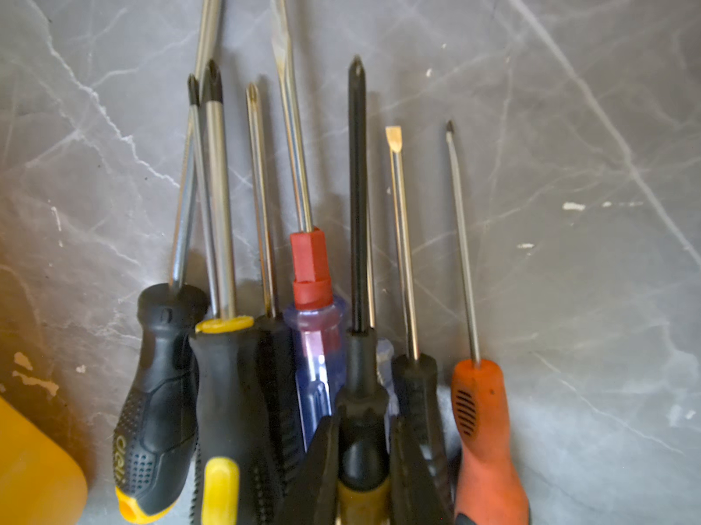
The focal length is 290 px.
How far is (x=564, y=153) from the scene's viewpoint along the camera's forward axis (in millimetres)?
89

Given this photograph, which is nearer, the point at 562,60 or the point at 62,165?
the point at 562,60

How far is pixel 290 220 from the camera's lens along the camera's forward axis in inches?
4.14

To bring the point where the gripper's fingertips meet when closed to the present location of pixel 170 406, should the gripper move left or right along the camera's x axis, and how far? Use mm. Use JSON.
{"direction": "left", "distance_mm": 66}

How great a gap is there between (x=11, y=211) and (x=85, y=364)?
0.065 metres

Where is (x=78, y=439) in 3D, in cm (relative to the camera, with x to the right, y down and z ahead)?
(-12.9, 7.8, 14.1)

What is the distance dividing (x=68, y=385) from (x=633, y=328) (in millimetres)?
228

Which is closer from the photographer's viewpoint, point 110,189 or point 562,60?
point 562,60

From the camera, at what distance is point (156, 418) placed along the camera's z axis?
10.4 centimetres

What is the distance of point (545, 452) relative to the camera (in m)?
0.109

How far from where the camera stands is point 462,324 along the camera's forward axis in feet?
0.342

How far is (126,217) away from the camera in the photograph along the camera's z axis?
0.114 m

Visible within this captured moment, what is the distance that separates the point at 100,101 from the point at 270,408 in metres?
0.117

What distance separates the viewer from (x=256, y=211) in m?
0.106

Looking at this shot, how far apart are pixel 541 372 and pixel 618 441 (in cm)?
3.7

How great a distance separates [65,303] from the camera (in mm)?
126

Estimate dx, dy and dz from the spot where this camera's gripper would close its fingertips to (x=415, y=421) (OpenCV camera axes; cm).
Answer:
(2.0, -0.1, 0.3)

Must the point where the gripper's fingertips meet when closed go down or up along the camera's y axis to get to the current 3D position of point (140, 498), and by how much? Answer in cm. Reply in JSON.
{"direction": "down", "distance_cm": 2.9}

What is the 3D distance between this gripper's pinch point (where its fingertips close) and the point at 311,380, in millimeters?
21

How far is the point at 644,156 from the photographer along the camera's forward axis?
3.41 inches

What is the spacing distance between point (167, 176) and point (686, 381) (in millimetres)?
192

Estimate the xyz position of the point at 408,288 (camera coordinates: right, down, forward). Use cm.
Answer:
(2.0, 0.8, 10.2)

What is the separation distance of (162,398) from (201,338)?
0.120 ft

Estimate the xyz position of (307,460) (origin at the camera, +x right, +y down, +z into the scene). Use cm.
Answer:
(-1.1, 4.7, 7.4)
